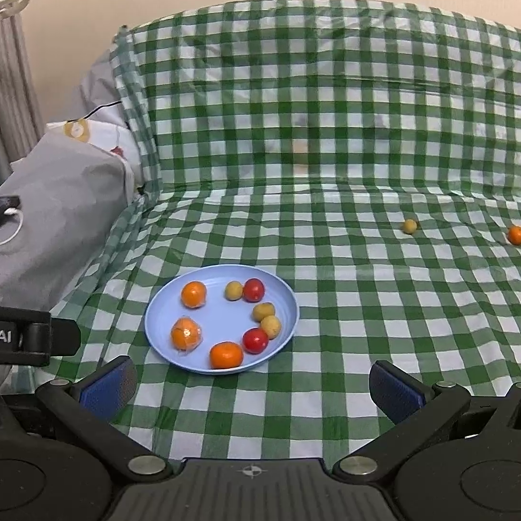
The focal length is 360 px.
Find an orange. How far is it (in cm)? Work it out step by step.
Position in the image: (225, 354)
Opposite edges: (209, 357), (243, 353)
Size in the image = √((243 - 209)² + (357 - 353)²) = 34 px
True size ≈ 3.8 cm
Depth = focal length · true size / size in the image = 360 · 3.8 / 34 = 40.2 cm
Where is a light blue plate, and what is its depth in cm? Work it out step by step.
Position in the image: (223, 320)
Opposite edges: (145, 319), (298, 319)
Size in the image = 298 - 145 = 153 px
True size ≈ 19.6 cm
Depth = focal length · true size / size in the image = 360 · 19.6 / 153 = 46.1 cm
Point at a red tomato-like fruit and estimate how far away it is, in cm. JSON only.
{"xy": [255, 339], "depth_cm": 41.4}
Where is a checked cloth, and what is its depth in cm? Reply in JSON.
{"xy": [292, 129], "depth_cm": 72.5}
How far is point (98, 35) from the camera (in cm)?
79.9
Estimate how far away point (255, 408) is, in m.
0.361
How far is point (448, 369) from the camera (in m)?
0.375
